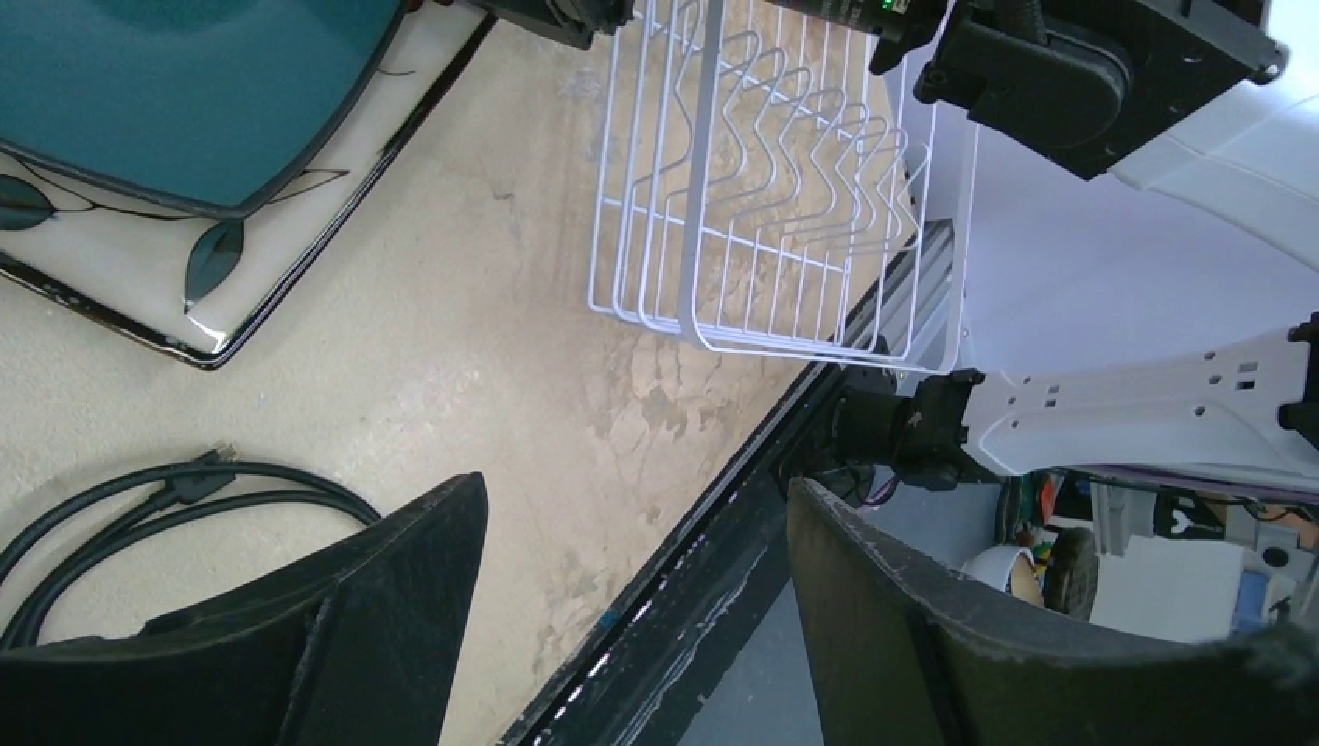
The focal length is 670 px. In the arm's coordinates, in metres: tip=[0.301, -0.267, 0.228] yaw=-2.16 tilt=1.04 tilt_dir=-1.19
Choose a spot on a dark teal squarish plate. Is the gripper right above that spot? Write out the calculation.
Dark teal squarish plate: at (181, 100)
Going straight down, the gripper lands at: (317, 409)
Offset right in the image: about -0.057 m
Offset up in the image: about 0.109 m
Image right, in the arm's axes = (cos(yaw), sin(yaw)) = (cos(-2.16), sin(-2.16)) = (-0.556, -0.831)
Image up, in the arm's axes = (-sin(yaw), cos(yaw)) = (0.831, -0.556)
Move = offset right * image right + offset up * image up = -0.057 * (-0.556, -0.831) + 0.109 * (0.831, -0.556) = (0.122, -0.013) m
Goal = tip + move = (0.301, -0.267) + (0.122, -0.013) = (0.423, -0.280) m
Length of the move = sqrt(0.122^2 + (-0.013)^2) = 0.123 m
Lined up (within 0.02 m)? 0.123 >= 0.02, so no
